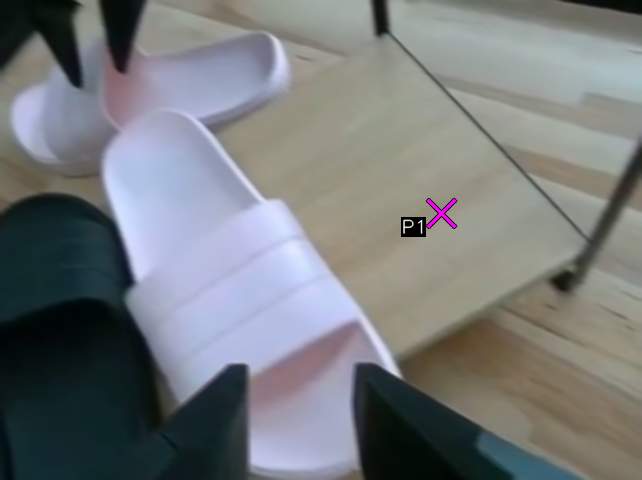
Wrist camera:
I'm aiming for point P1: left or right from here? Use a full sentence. To reach point P1, the hand has to go right.
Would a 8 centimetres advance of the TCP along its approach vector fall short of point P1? Yes.
